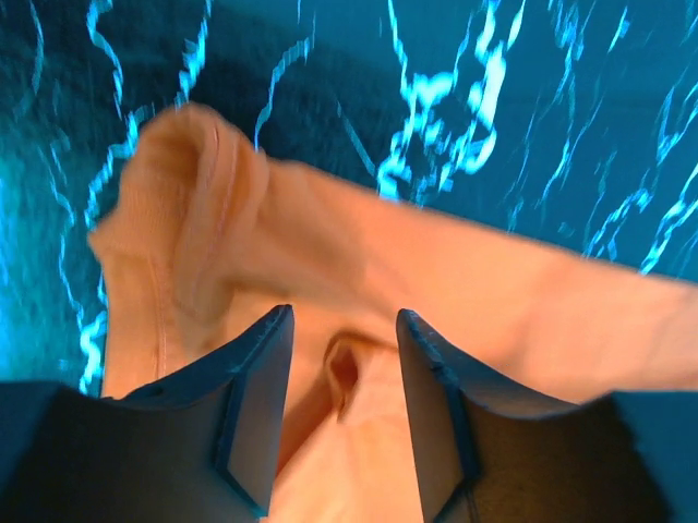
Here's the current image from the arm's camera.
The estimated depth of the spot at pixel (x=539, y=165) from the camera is 21.4 cm.
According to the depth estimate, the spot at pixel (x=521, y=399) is 7.4 cm from the camera.
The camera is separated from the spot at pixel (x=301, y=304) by 16.4 cm.
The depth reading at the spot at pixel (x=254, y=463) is 8.8 cm.
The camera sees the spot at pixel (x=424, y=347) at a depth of 10.7 cm.
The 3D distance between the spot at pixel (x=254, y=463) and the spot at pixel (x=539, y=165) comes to 19.4 cm.
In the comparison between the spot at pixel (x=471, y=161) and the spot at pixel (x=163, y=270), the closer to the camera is the spot at pixel (x=163, y=270).
